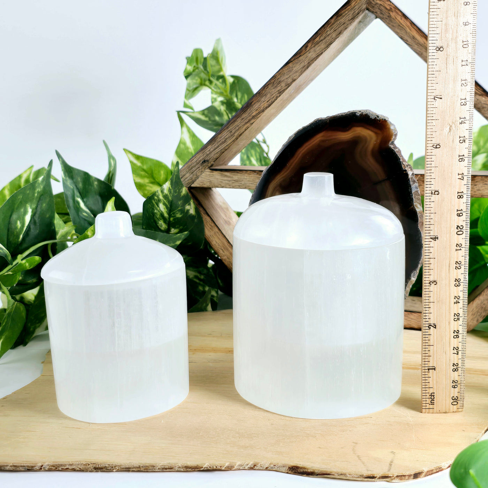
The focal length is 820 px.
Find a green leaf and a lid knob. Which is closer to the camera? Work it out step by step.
Green leaf: pixel (174, 213), depth: about 57.2 cm
Lid knob: pixel (113, 225), depth: about 44.9 cm
Comparison: 44.9 < 57.2
Answer: lid knob
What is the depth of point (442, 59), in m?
0.43
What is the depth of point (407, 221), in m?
0.52
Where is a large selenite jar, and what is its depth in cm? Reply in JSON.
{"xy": [319, 303], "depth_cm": 43.8}
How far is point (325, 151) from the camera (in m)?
0.53
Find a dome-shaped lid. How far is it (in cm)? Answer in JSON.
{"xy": [318, 219], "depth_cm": 44.0}
